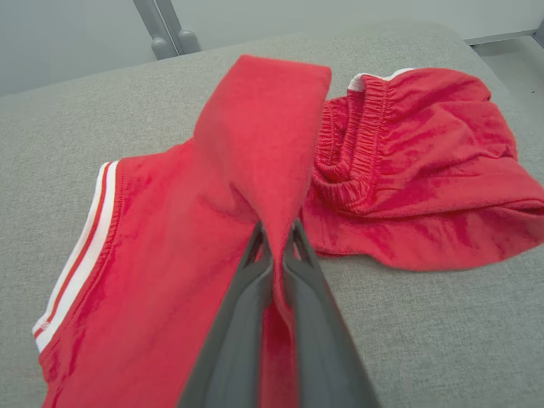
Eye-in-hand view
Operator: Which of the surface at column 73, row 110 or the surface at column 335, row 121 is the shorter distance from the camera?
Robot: The surface at column 335, row 121.
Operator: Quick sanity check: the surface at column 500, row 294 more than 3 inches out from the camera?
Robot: Yes.
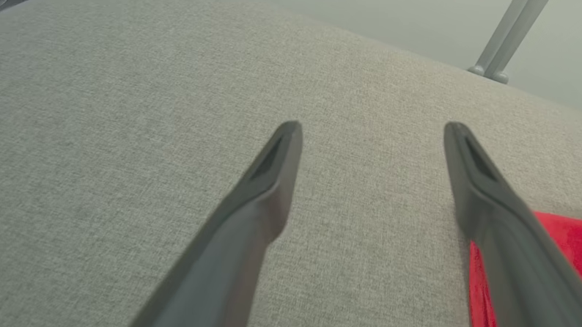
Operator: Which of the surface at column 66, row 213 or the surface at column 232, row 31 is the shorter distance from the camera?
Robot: The surface at column 66, row 213.
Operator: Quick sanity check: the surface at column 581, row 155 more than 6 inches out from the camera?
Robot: Yes.
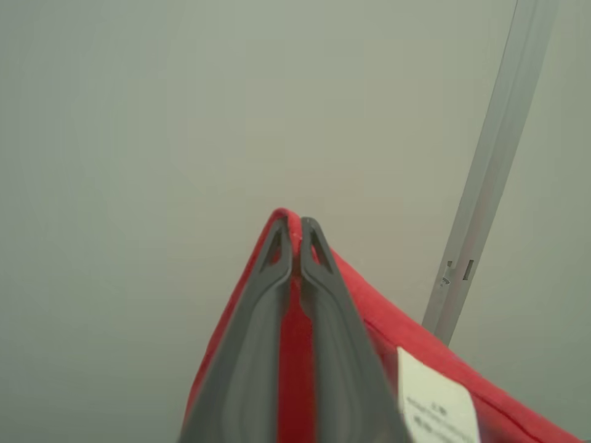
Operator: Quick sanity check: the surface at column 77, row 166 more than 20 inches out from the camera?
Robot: No.
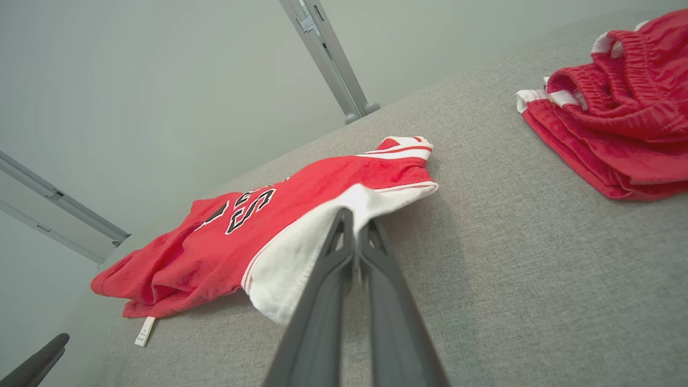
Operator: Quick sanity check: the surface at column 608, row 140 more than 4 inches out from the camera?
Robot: Yes.
